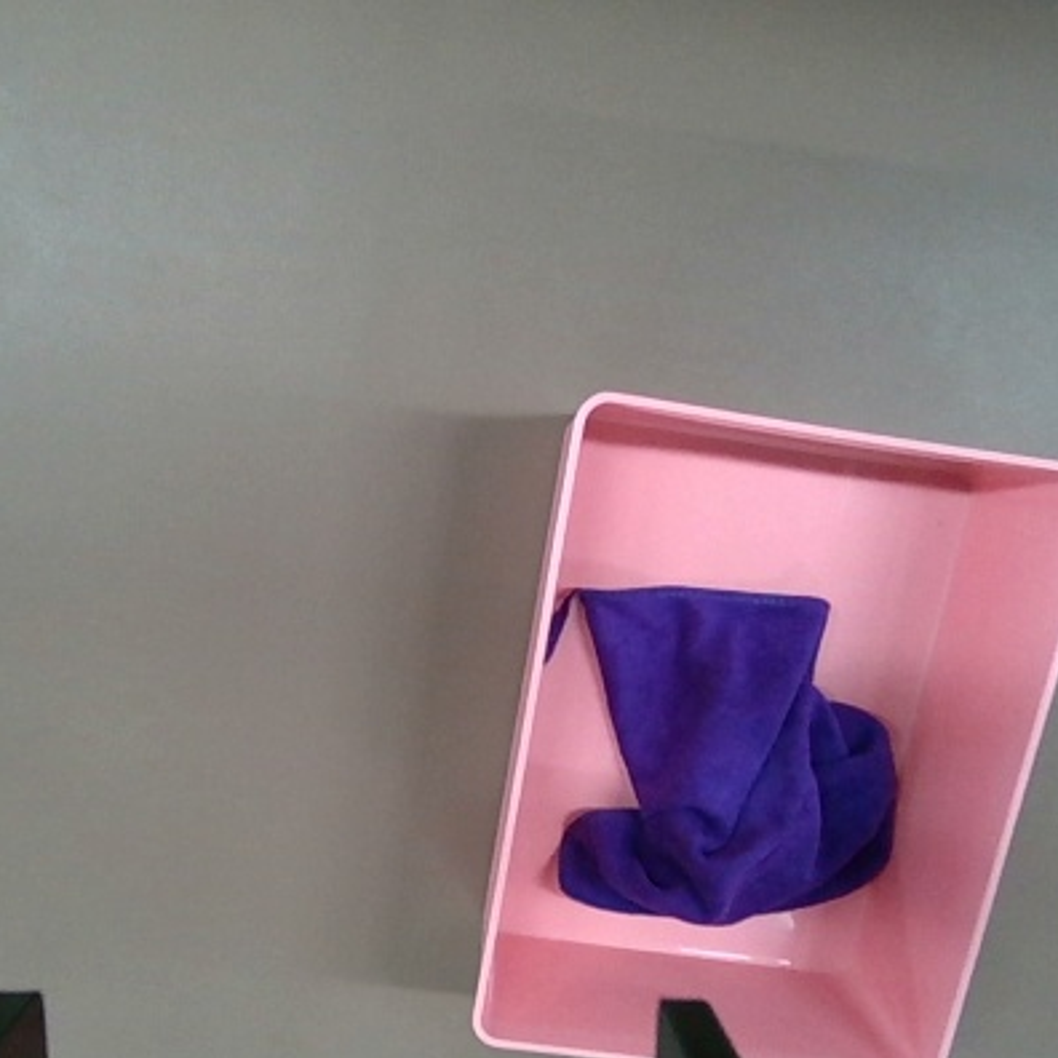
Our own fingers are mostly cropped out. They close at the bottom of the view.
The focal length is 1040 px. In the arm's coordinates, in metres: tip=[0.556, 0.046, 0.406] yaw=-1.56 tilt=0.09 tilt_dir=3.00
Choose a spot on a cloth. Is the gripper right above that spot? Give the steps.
Cloth: pixel (765, 786)
Where the gripper would land: (413, 604)
Gap right in the picture ~ 0.187 m
Gap up in the picture ~ -0.096 m
Picture right, in the arm's axes = (cos(yaw), sin(yaw)) = (cos(-1.56), sin(-1.56)) = (0.011, -1.000)
Picture up, in the arm's axes = (-sin(yaw), cos(yaw)) = (1.000, 0.011)
Move = gap right * picture right + gap up * picture up = 0.187 * (0.011, -1.000) + (-0.096) * (1.000, 0.011) = (-0.094, -0.188) m
Target = tip + move = (0.556, 0.046) + (-0.094, -0.188) = (0.462, -0.142) m
Length of the move = sqrt((-0.094)**2 + (-0.188)**2) = 0.210 m
Lined up (within 0.02 m)? 0.210 >= 0.02, so no
